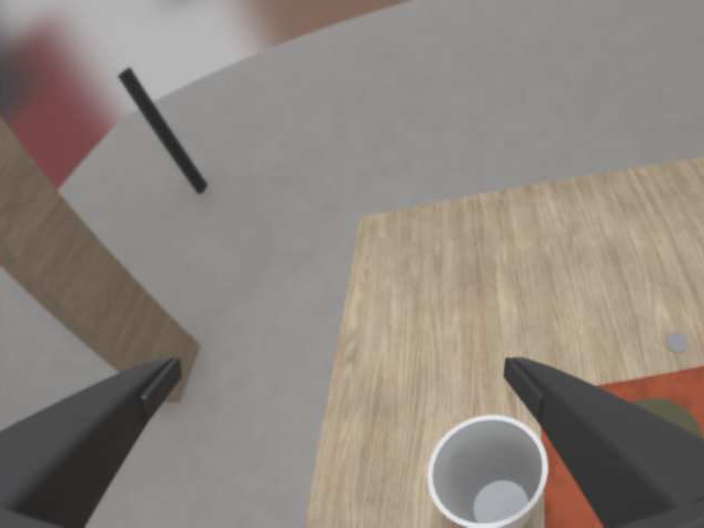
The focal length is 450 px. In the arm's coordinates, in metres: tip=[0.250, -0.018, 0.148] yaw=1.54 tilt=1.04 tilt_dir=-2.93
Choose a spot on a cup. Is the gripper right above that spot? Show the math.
Cup: pixel (488, 473)
Where the gripper would land if lowered straight down: (457, 511)
Error right in the picture ≈ 0.022 m
Error up in the picture ≈ 0.037 m
Picture right, in the arm's axes = (cos(yaw), sin(yaw)) = (cos(1.54), sin(1.54)) = (0.031, 1.000)
Picture up, in the arm's axes = (-sin(yaw), cos(yaw)) = (-1.000, 0.031)
Move = error right * picture right + error up * picture up = 0.022 * (0.031, 1.000) + 0.037 * (-1.000, 0.031) = (-0.036, 0.023) m
Goal = tip + move = (0.250, -0.018) + (-0.036, 0.023) = (0.214, 0.005) m
Distance to move = sqrt((-0.036)^2 + 0.023^2) = 0.043 m
Lined up (within 0.02 m)? 0.043 >= 0.02, so no
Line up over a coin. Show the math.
Coin: pixel (677, 342)
Where the gripper would land if lowered straight down: (457, 511)
Error right in the picture ≈ 0.221 m
Error up in the picture ≈ 0.113 m
Picture right, in the arm's axes = (cos(yaw), sin(yaw)) = (cos(1.54), sin(1.54)) = (0.031, 1.000)
Picture up, in the arm's axes = (-sin(yaw), cos(yaw)) = (-1.000, 0.031)
Move = error right * picture right + error up * picture up = 0.221 * (0.031, 1.000) + 0.113 * (-1.000, 0.031) = (-0.106, 0.225) m
Goal = tip + move = (0.250, -0.018) + (-0.106, 0.225) = (0.144, 0.207) m
Distance to move = sqrt((-0.106)^2 + 0.225^2) = 0.249 m
Lined up before moving (within 0.02 m)? 0.249 >= 0.02, so no
